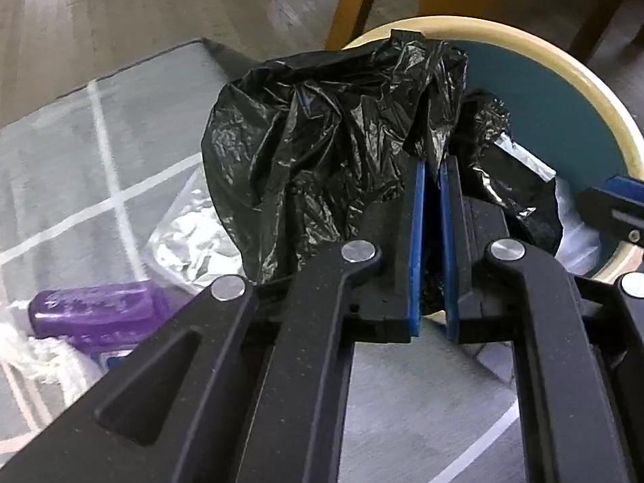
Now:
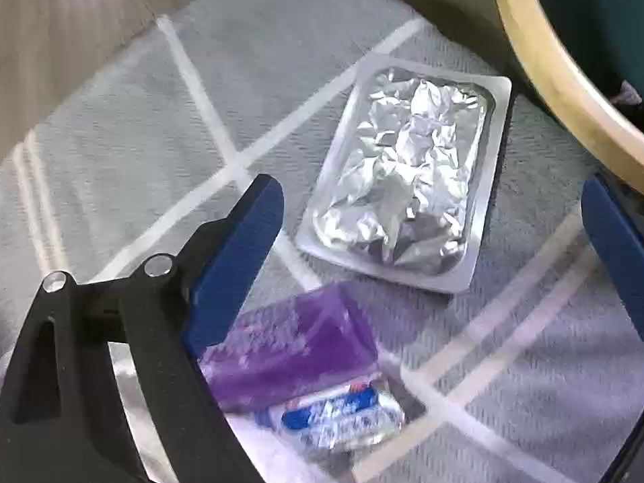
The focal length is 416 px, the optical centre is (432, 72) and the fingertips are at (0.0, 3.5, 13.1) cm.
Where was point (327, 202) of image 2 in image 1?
[162, 234]
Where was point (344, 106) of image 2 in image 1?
[189, 176]
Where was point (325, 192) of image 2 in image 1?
[163, 228]
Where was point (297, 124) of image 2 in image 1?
[160, 181]
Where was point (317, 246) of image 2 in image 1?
[151, 260]
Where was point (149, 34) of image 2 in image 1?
[81, 92]
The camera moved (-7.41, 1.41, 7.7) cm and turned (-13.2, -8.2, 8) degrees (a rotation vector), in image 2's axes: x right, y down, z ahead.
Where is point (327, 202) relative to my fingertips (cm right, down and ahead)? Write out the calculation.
In image 1: (162, 234)
Lens distortion: too large to triangulate
Depth ≈ 15.7 cm
Right of the camera ≈ -4.2 cm
Down from the camera ≈ 5.2 cm
From the fingertips = (right, down, depth) - fingertips = (-4.2, 5.2, 15.7) - (0.0, 3.5, 13.1) = (-4.2, 1.7, 2.6) cm
If I closed now, would that point be between the fingertips? no
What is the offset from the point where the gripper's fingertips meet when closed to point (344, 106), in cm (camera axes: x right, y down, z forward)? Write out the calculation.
In image 1: (189, 176)
Lens distortion: too large to triangulate
Depth ≈ 18.0 cm
Right of the camera = (x - centre x) * depth / focal length = (344 - 432) * 18.0 / 416 = -3.8 cm
Down from the camera = (y - centre y) * depth / focal length = (106 - 72) * 18.0 / 416 = 1.5 cm
From the fingertips = (right, down, depth) - fingertips = (-3.8, 1.5, 18.0) - (0.0, 3.5, 13.1) = (-3.8, -2.0, 4.9) cm
If I closed now, would that point be between the fingertips? no
